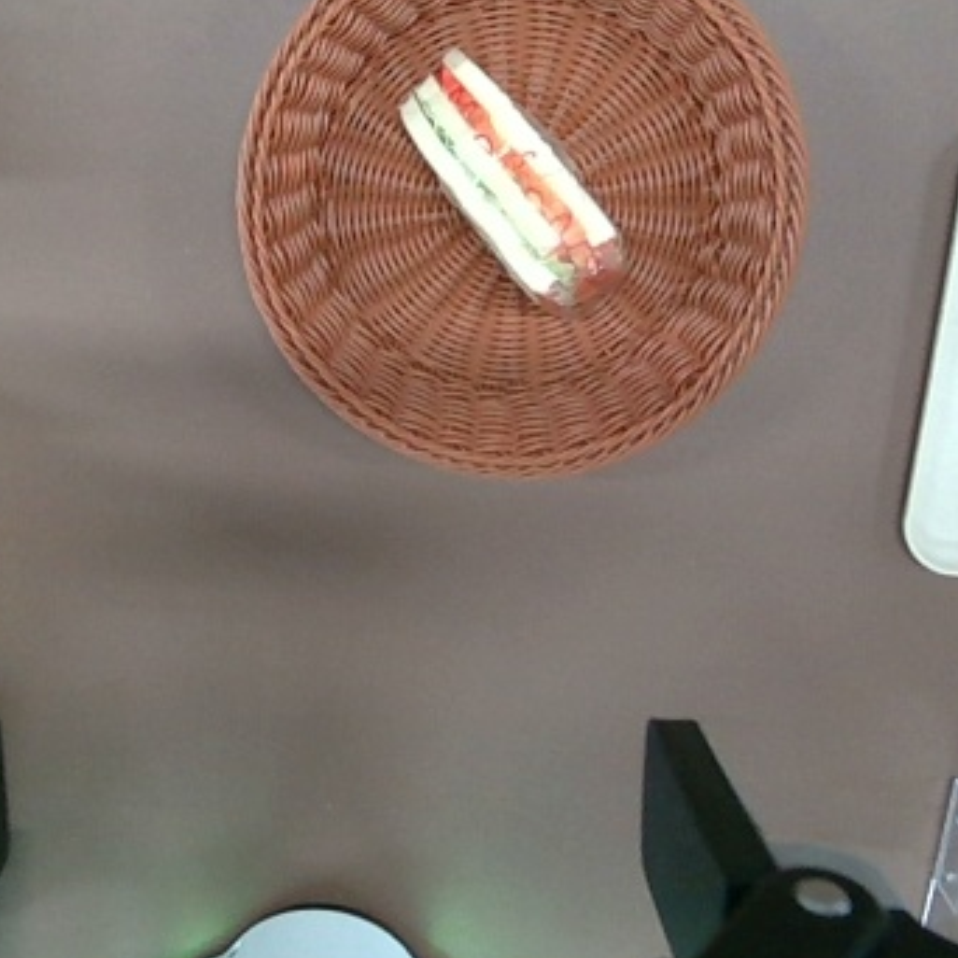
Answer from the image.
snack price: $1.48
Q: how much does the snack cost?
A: the snack costs $1.48.
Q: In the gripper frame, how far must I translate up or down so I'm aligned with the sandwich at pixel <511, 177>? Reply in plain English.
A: Roughly 9.1 cm up.
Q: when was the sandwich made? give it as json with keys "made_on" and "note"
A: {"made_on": null, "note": "can't tell from the photo when it was made"}
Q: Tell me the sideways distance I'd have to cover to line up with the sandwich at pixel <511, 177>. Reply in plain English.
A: 6.1 cm to the right or so.
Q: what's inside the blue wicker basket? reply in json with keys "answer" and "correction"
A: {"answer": "a sandwich", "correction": "the wicker basket is reddish brown, not blue"}
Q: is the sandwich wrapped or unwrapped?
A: wrapped in clear plastic
